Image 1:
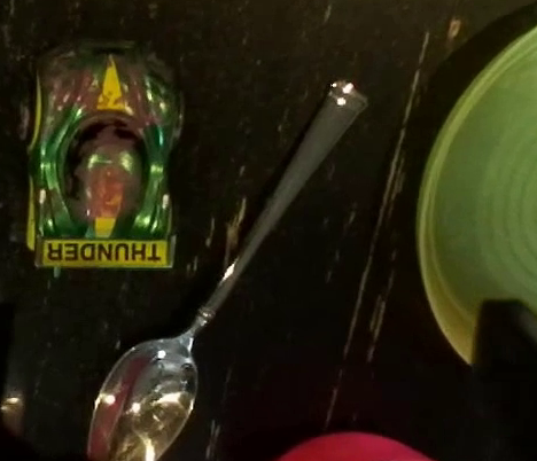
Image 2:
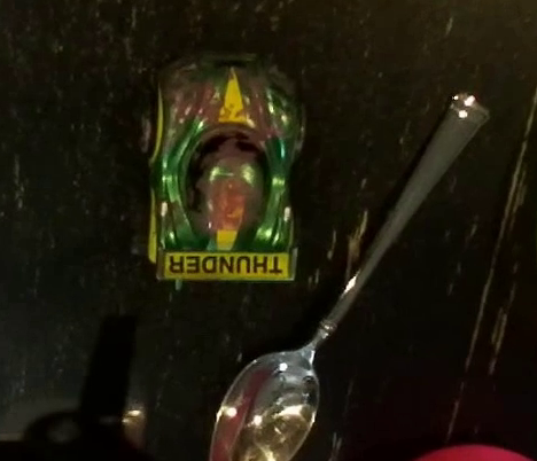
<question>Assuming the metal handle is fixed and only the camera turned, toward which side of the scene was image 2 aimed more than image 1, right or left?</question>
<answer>left</answer>
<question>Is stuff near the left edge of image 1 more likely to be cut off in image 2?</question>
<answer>no</answer>
